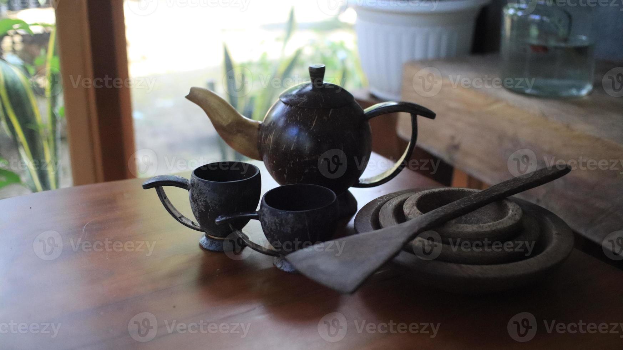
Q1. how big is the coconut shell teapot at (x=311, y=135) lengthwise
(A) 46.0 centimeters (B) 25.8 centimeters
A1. B

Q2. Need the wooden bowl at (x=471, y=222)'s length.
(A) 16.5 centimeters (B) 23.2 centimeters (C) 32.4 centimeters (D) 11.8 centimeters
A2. D

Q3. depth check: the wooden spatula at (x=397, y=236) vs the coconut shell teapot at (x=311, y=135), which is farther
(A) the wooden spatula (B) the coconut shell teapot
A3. B

